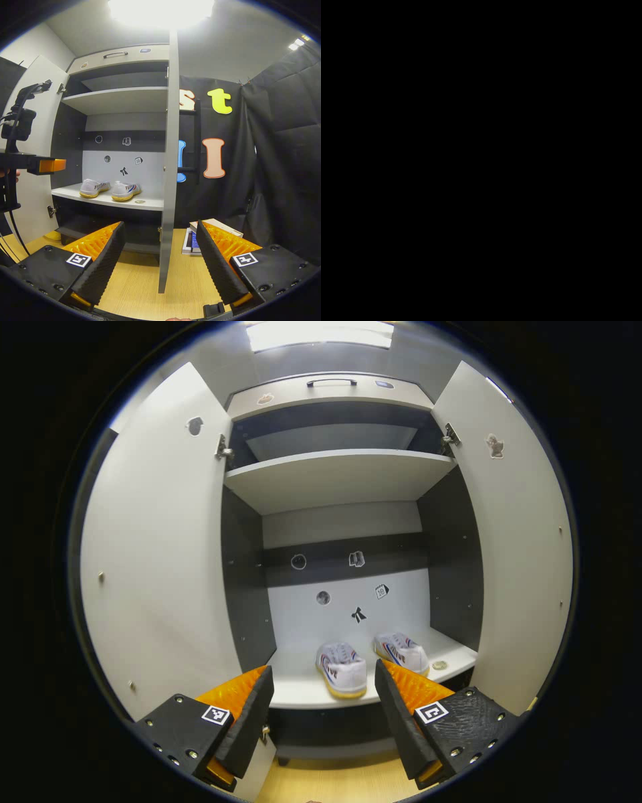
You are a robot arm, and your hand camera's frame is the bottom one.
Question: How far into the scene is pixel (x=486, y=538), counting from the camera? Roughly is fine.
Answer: approximately 31 centimeters

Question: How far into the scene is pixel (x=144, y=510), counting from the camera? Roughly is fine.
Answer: approximately 17 centimeters

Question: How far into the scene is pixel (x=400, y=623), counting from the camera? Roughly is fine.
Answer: approximately 58 centimeters

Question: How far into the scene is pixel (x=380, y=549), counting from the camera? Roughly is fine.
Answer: approximately 59 centimeters

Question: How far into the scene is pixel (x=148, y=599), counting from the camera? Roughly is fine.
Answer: approximately 17 centimeters

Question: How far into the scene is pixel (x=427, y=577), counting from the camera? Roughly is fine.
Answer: approximately 59 centimeters

